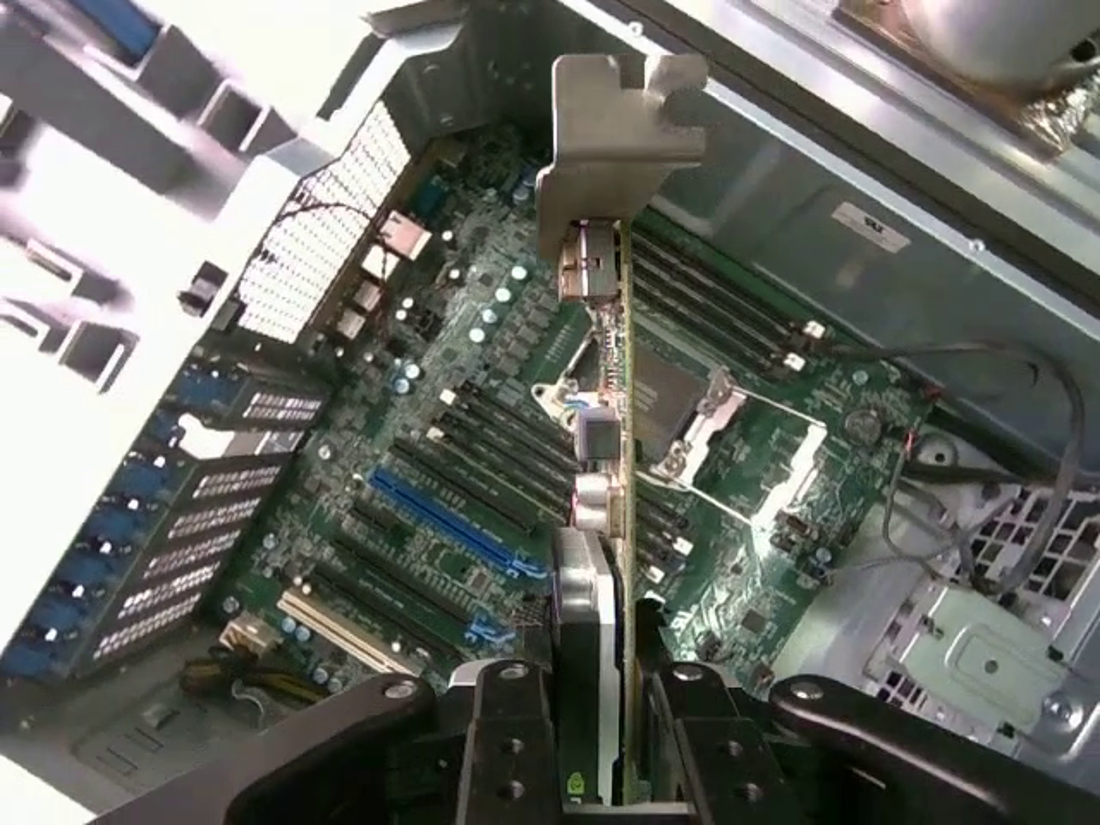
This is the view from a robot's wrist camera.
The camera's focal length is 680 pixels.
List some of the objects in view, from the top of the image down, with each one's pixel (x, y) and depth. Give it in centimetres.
1. black cable: [928, 473]; 38.5 cm
2. green computer motherboard: [409, 531]; 37.6 cm
3. black cable: [961, 540]; 36.5 cm
4. black cable: [966, 557]; 36.9 cm

